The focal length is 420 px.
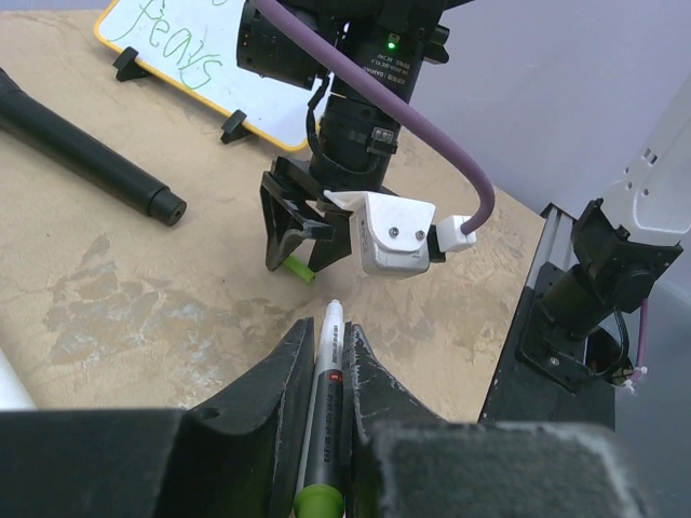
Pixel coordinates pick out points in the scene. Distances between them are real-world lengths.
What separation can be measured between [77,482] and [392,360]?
348 millimetres

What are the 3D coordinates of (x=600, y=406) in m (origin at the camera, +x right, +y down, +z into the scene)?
(0.247, 0.143, 0.415)

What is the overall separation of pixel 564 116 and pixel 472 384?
18.92 inches

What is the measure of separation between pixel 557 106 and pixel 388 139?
0.484 m

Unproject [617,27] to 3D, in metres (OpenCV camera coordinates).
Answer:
(0.360, -0.320, 0.567)

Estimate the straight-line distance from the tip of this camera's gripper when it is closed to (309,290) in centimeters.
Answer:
23.9

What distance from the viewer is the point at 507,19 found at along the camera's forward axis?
0.619 meters

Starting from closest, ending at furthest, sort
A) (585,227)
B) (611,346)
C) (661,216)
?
(661,216), (585,227), (611,346)

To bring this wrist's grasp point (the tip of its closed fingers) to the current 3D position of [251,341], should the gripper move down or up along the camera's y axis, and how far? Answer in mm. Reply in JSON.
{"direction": "down", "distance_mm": 37}

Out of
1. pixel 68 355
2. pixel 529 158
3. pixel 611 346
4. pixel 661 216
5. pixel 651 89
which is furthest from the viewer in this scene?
pixel 529 158

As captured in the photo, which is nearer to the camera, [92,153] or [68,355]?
[68,355]

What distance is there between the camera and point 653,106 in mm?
589

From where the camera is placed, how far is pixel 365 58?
0.264 metres

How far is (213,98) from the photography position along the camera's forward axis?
1.616ft

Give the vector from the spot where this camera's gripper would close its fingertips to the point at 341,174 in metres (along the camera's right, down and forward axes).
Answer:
(0.001, -0.086, 0.146)

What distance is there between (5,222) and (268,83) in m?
0.307

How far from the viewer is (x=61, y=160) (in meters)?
0.360

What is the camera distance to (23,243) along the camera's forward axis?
30.9cm

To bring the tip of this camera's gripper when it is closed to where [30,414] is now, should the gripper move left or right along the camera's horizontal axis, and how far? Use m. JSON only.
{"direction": "left", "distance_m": 0.018}

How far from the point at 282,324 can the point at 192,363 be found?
0.257ft

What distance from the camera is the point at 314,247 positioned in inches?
15.34

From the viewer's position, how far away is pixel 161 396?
27.3 cm

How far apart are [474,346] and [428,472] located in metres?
0.410

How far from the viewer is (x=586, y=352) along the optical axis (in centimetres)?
46.6

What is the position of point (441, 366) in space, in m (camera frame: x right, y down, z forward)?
(0.081, 0.095, 0.384)

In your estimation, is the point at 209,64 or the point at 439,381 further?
the point at 209,64

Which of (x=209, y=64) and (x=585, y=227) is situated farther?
(x=209, y=64)
